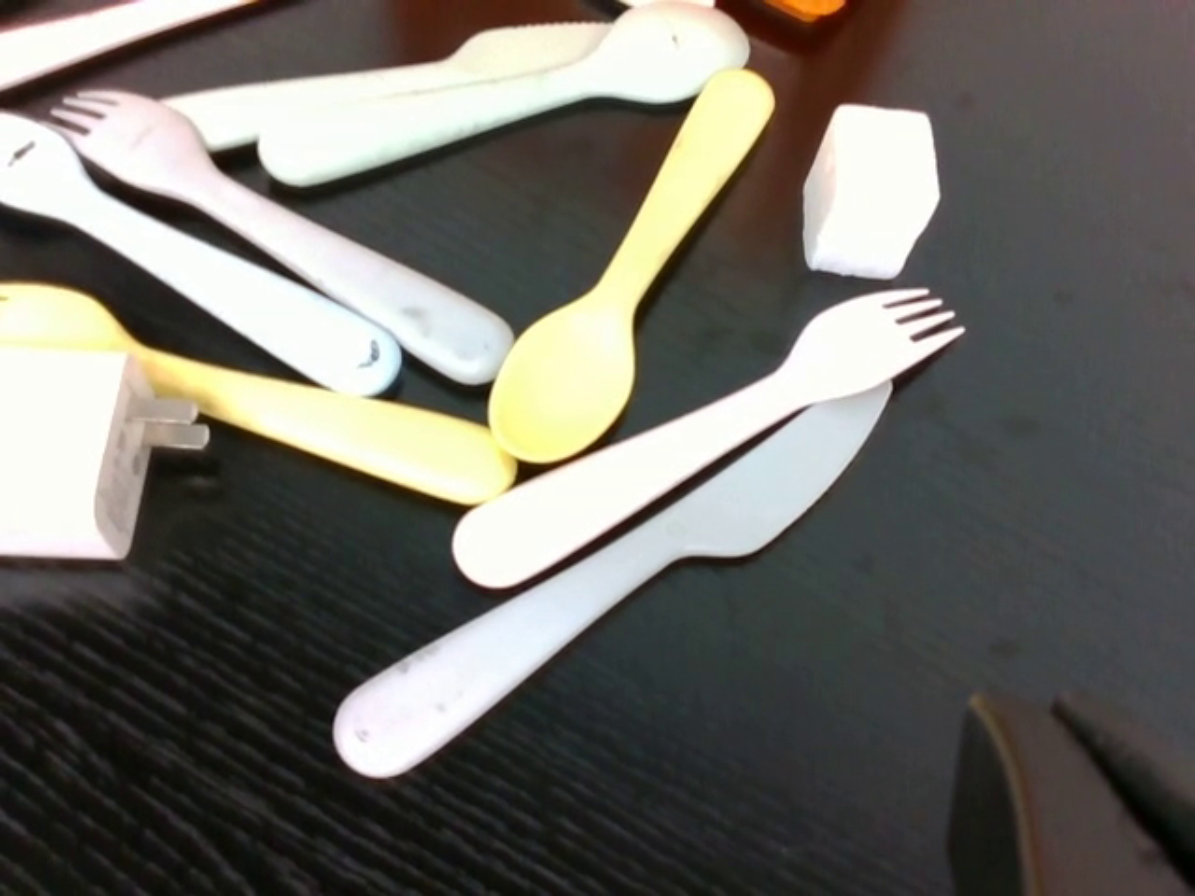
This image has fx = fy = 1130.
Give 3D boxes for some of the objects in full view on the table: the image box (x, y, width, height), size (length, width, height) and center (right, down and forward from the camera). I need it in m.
- white block: [803, 105, 136, 175]; [0.034, 0.030, 0.034]; [0.075, -0.071, 0.325] m

